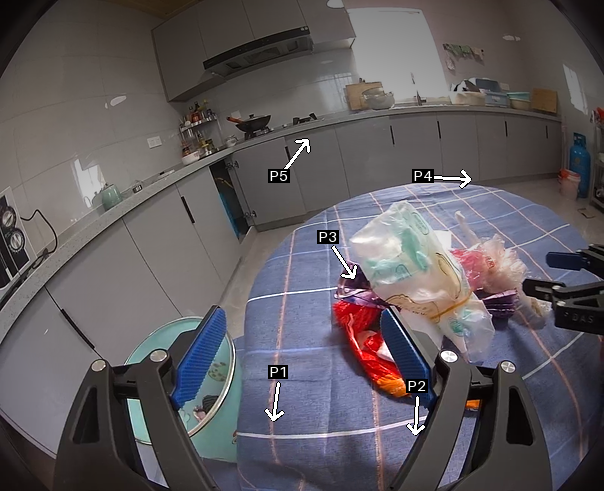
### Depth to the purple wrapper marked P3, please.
9.2 in

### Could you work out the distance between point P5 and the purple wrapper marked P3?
63.7 in

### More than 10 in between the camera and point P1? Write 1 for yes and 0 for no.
0

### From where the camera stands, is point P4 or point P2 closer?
Point P2

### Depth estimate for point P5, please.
63.7 in

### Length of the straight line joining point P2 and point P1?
4.6 in

